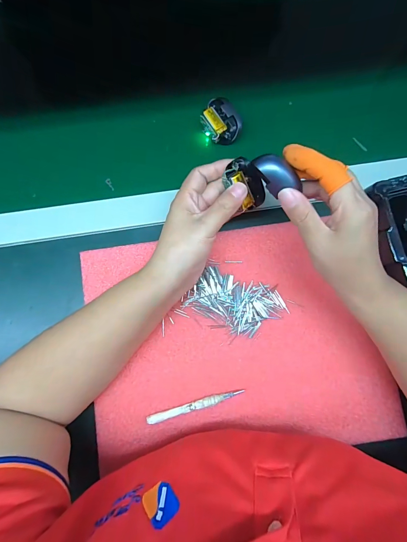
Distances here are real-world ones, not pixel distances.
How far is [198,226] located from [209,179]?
0.209 feet

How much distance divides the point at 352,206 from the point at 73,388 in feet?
1.00

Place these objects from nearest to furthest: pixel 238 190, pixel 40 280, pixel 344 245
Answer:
1. pixel 344 245
2. pixel 238 190
3. pixel 40 280

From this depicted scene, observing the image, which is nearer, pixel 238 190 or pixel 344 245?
pixel 344 245

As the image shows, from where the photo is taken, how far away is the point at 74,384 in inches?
10.96

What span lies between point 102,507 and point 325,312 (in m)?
0.29

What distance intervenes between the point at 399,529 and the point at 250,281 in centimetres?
23.1

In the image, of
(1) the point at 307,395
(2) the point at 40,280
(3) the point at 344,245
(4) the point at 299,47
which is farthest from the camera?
(4) the point at 299,47

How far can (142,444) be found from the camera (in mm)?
317

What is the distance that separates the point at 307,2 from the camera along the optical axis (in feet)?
1.74

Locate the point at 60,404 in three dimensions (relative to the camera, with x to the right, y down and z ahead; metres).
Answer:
(-0.142, 0.132, 0.282)

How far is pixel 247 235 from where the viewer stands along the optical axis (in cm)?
34.9

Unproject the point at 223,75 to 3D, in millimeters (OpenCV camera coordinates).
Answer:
(45, -427, 619)

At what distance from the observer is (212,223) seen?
269mm

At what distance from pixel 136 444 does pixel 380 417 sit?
0.28 m

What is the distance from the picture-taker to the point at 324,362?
330 mm

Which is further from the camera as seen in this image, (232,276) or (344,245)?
(232,276)

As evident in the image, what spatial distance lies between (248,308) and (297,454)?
14.8 centimetres

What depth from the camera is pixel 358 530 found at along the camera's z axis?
0.19 m

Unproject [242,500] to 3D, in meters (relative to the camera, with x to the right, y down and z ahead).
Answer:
(0.030, 0.173, 0.214)

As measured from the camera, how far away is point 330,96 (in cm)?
73.1

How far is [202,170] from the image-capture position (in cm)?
29.6

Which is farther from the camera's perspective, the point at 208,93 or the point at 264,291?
the point at 208,93
